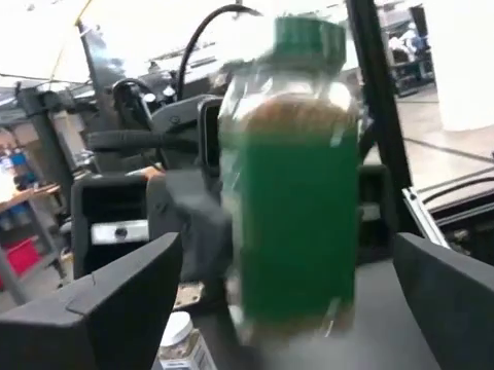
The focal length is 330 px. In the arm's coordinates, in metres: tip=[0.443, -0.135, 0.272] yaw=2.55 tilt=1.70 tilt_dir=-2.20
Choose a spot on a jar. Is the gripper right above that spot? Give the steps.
Jar: pixel (289, 185)
Spot straight below the gripper: (290, 245)
Gap right in the image ≈ 0.005 m
Gap up in the image ≈ 0.003 m
Image right, in the arm's axes = (cos(yaw), sin(yaw)) = (cos(2.55), sin(2.55)) = (-0.830, 0.558)
Image up, in the arm's axes = (-sin(yaw), cos(yaw)) = (-0.558, -0.830)
Move = gap right * image right + gap up * image up = 0.005 * (-0.830, 0.558) + 0.003 * (-0.558, -0.830) = (-0.006, 0.000) m
Target = tip + move = (0.443, -0.135) + (-0.006, 0.000) = (0.437, -0.135) m
Length of the move = sqrt((-0.006)^2 + 0.000^2) = 0.006 m
Lined up (within 0.02 m)? 0.006 < 0.02, so yes
